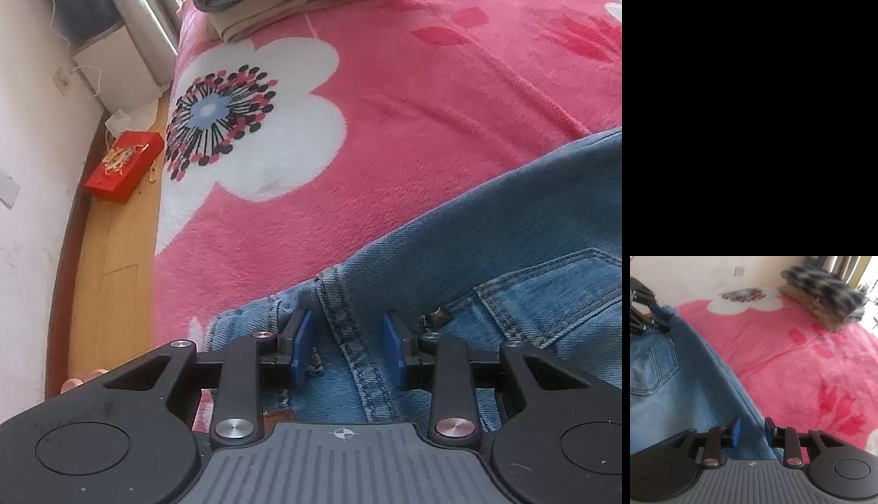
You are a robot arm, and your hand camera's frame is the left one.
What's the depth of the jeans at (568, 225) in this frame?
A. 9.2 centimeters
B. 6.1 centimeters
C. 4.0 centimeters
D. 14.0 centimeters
D
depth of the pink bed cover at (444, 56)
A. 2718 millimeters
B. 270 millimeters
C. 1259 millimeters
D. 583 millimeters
B
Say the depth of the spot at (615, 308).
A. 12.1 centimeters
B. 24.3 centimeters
A
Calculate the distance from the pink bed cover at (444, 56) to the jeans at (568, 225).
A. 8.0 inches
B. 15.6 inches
A
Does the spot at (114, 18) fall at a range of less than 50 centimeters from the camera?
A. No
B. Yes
A
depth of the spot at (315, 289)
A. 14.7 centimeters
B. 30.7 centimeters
A
